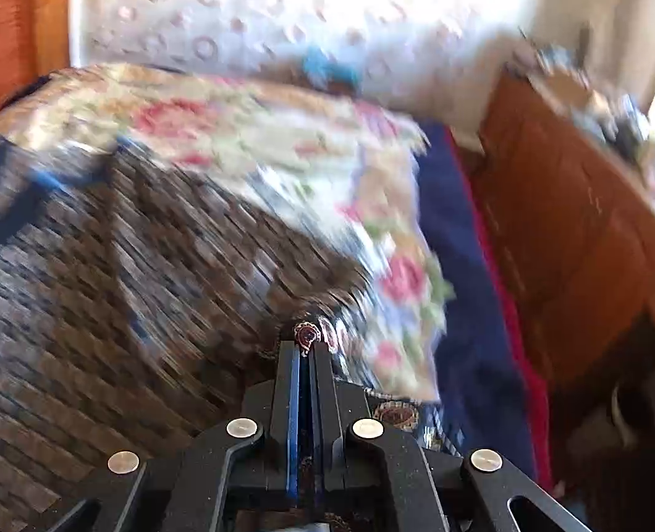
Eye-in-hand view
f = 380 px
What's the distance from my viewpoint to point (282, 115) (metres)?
Around 1.127 m.

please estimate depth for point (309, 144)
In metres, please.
Around 1.023 m.

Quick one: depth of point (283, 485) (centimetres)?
Around 6.6 cm.

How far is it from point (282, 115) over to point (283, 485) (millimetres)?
Around 1186 mm.

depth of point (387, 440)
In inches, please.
Around 2.9 in.

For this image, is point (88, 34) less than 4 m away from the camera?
Yes.

